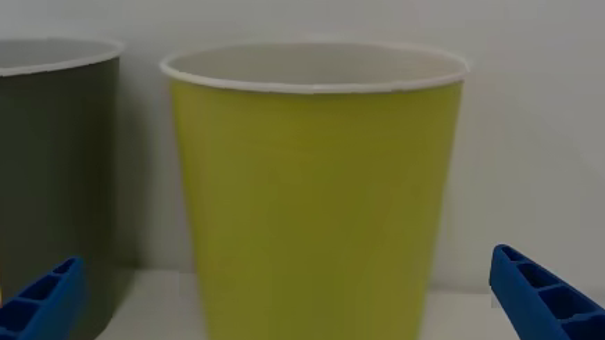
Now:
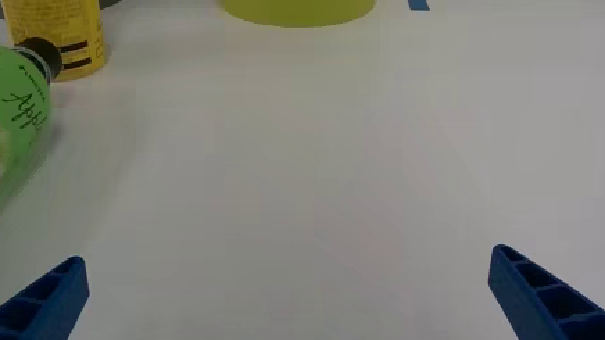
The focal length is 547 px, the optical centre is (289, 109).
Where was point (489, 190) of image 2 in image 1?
out of view
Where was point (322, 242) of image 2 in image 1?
out of view
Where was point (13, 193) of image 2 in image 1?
out of view
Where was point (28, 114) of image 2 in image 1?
out of view
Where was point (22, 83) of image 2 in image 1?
out of view
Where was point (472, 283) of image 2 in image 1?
out of view
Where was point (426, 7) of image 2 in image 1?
out of view
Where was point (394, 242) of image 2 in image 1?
out of view
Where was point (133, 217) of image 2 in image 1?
out of view
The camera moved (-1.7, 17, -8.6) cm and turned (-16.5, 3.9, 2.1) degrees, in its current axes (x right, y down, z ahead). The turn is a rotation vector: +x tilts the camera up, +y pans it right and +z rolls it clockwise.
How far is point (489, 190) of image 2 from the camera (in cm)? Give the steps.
Match in image 1: out of view, so can't triangulate
Estimated depth ≈ 29.1 cm
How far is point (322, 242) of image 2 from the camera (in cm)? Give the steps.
Match in image 1: out of view, so can't triangulate
Estimated depth ≈ 25.7 cm
